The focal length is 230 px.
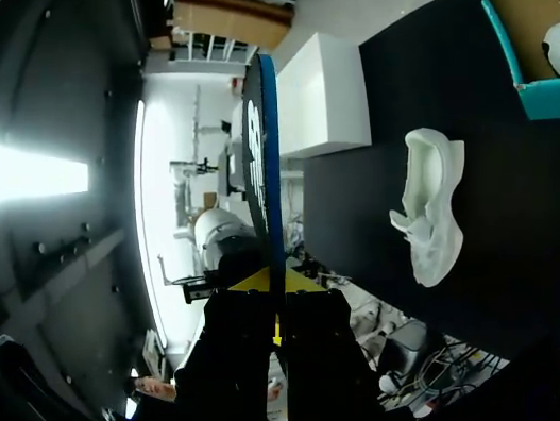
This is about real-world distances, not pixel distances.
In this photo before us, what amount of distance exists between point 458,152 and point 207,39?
4.856 m

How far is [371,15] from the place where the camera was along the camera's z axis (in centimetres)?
115.1

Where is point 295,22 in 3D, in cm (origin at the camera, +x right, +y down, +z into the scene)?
(22.9, -253.6, 227.9)

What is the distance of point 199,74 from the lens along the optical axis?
4132 millimetres

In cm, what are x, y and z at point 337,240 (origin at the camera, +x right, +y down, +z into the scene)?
(18.5, 10.0, 70.9)

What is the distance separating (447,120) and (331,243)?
53.6 centimetres

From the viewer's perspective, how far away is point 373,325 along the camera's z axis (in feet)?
4.741

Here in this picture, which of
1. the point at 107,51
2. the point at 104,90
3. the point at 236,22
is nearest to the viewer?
the point at 236,22

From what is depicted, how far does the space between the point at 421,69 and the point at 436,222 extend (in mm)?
322

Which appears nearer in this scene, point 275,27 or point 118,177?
point 275,27

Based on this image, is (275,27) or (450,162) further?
(275,27)

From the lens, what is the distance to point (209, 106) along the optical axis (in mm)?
4357

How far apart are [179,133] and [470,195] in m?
4.949

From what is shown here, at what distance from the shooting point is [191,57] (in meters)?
3.770

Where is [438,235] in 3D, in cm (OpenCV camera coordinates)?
(25.4, 4.7, 29.7)

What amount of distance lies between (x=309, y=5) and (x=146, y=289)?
629.4cm

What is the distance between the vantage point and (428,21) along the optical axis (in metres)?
0.268

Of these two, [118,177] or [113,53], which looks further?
[118,177]

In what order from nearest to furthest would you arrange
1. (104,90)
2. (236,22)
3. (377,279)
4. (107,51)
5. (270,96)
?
(270,96) → (377,279) → (236,22) → (107,51) → (104,90)

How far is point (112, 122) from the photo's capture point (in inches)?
143.15

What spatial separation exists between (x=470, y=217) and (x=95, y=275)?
16.335 ft

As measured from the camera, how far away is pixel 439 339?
832 millimetres

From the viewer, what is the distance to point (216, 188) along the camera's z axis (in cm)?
450.3
